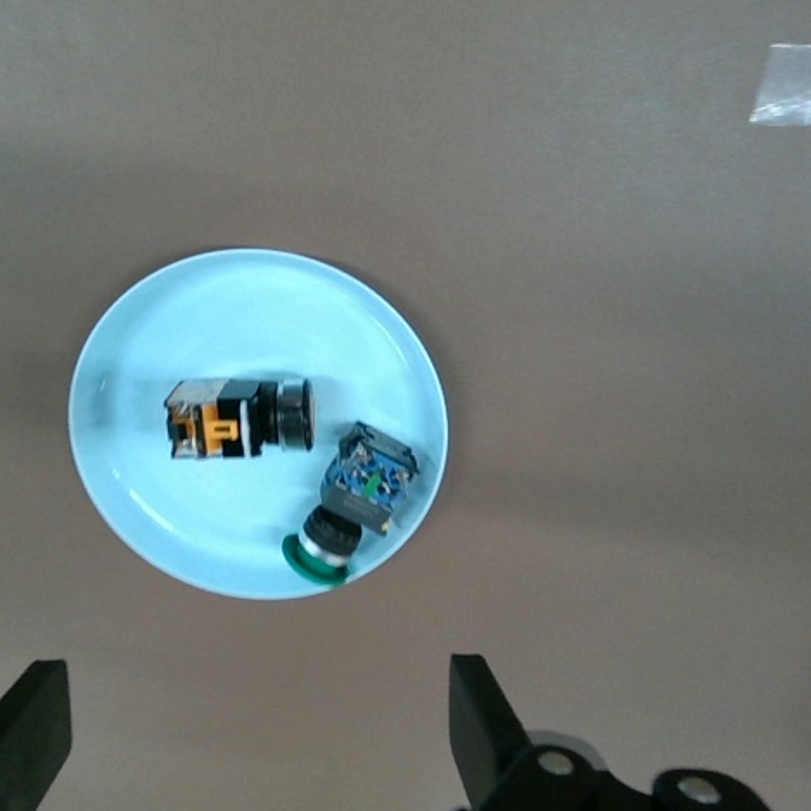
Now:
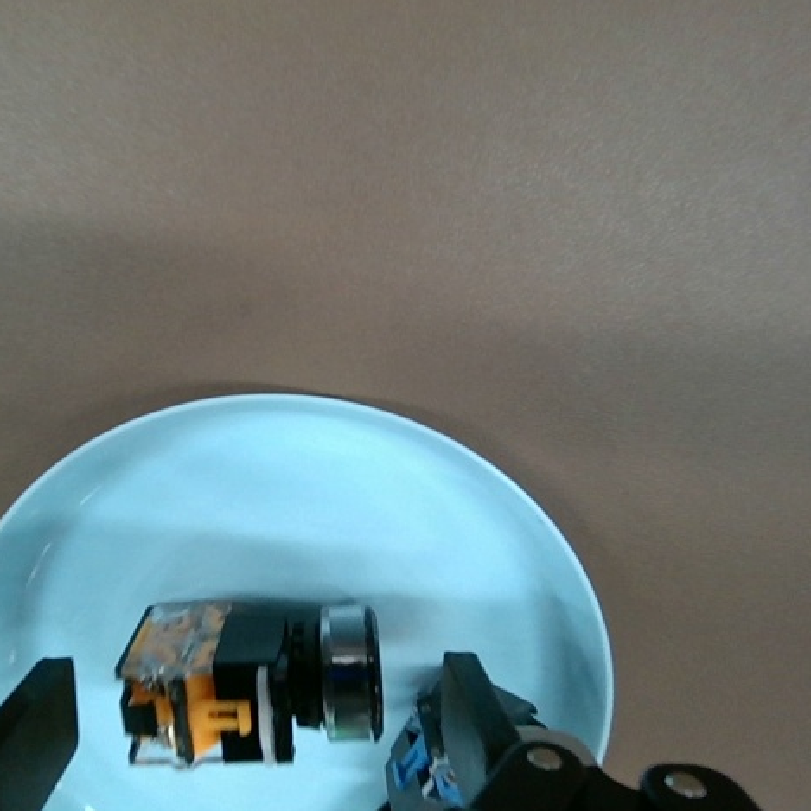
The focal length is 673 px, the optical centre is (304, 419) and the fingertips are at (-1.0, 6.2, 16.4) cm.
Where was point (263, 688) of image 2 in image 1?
[244, 412]
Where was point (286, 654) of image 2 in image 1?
[257, 396]
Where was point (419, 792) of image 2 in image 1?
[338, 486]
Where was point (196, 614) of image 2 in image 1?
[208, 383]
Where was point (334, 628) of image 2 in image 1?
[285, 389]
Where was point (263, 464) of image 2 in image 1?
[248, 294]
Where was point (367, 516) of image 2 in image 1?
[308, 327]
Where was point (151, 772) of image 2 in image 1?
[182, 463]
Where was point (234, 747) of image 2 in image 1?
[228, 449]
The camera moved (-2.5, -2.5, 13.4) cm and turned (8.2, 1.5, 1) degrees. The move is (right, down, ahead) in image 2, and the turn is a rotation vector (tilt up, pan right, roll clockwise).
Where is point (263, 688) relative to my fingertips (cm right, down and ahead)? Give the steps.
In image 1: (244, 412)
Lens distortion: small
Corrected for the turn = (244, 412) rotated by (-8.2, -1.5, -1) degrees = (226, 510)
Parallax in y = 510 - 688 = -178 px
Pixels from centre = 510 - 419 = 91 px
Depth = (focal length × move down - pixels from centre × move ahead) / parallax = (673 × (-2.5) - 91 × 13.4) / (-178) = (-1682.5 - 1219.4) / (-178) = -2901.9 / (-178) = 16.3 cm
Right of the camera = (x - centre x) × depth / focal length = (263 - 304) × 16.3 / 673 = -1.0 cm
Down from the camera = (y - centre y) × depth / focal length = (688 - 419) × 16.3 / 673 = 6.5 cm
From the fingertips = (right, down, depth) - fingertips = (-1.0, 6.5, 16.3) - (-1.0, 6.2, 16.4) = (0.0, 0.3, -0.1) cm
Is that point where the fingertips would close? yes
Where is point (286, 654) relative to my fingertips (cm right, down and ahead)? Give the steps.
In image 1: (257, 396)
Lens distortion: small
Corrected for the turn = (257, 396) rotated by (-8.2, -1.5, -1) degrees = (239, 494)
Parallax in y = 494 - 654 = -160 px
Pixels from centre = 494 - 419 = 75 px
Depth = (focal length × move down - pixels from centre × move ahead) / parallax = (673 × (-2.5) - 75 × 13.4) / (-160) = (-1682.5 - 1005) / (-160) = -2687.5 / (-160) = 16.8 cm
Right of the camera = (x - centre x) × depth / focal length = (286 - 304) × 16.8 / 673 = -0.4 cm
Down from the camera = (y - centre y) × depth / focal length = (654 - 419) × 16.8 / 673 = 5.9 cm
From the fingertips = (right, down, depth) - fingertips = (-0.4, 5.9, 16.8) - (-1.0, 6.2, 16.4) = (0.6, -0.3, 0.4) cm
Is that point where the fingertips would close? yes
